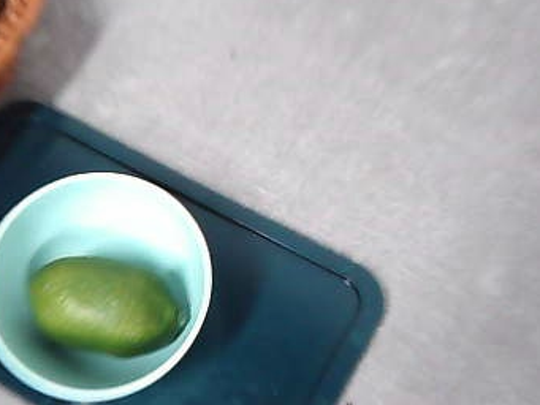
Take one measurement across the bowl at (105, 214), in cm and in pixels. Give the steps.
Actual span ≈ 12.2 cm
Edge pixels: (9, 371), (178, 202)
Apparent span = √((178 - 9)² + (371 - 202)²) = 239 px
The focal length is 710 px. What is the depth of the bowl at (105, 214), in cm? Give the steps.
Distance from the camera = focal length · actual span / apparent span = 710 · 12.2 / 239 = 36.2 cm
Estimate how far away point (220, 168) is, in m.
0.438
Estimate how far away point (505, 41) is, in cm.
44.5
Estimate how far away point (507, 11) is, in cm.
45.1
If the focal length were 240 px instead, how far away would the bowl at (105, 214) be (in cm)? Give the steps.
Distance from the camera = focal length · actual span / apparent span = 240 · 12.2 / 239 = 12.3 cm
